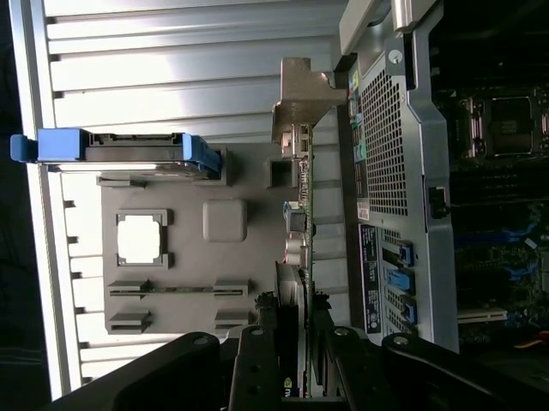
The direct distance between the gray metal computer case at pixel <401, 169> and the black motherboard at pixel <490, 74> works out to 21.1 cm.
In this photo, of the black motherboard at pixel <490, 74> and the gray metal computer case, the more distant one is the black motherboard.
